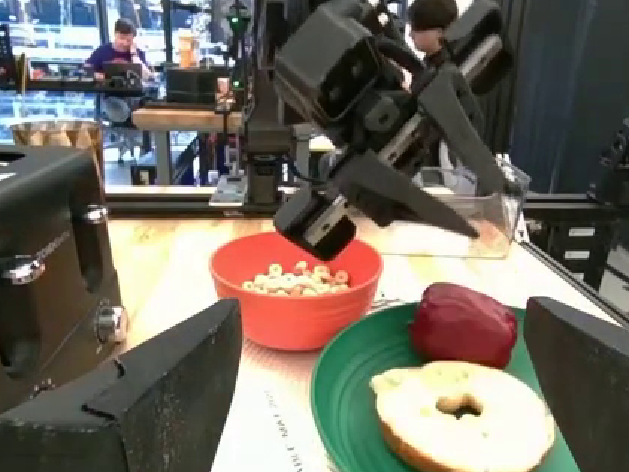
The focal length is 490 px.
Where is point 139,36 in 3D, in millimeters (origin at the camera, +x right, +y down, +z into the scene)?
(-1251, -1433, 3532)

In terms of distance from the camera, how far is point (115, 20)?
3465mm

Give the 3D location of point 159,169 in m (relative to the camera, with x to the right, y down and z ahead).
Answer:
(-0.621, -0.267, 1.979)

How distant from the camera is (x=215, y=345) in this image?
3.55 inches

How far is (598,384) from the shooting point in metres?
0.078

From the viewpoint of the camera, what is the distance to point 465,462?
0.259 metres

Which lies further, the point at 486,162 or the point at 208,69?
the point at 208,69

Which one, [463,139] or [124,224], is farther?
[124,224]

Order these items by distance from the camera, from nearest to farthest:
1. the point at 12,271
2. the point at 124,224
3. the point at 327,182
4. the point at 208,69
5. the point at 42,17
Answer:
the point at 12,271 → the point at 327,182 → the point at 124,224 → the point at 208,69 → the point at 42,17

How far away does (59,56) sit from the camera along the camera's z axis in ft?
11.590

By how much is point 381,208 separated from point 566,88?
3.469 meters

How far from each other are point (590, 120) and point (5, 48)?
353.7 cm

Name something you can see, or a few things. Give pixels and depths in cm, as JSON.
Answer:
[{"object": "bagel", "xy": [465, 420], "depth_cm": 28.7}, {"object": "red bowl", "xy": [292, 314], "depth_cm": 36.3}, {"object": "red apple", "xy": [465, 323], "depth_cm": 35.0}]

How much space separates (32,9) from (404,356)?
4.005 meters

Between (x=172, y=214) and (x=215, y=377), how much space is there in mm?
691

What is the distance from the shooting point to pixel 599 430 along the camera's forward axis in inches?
3.07

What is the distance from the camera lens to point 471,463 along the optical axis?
25.8 centimetres

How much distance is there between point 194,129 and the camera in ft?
6.033
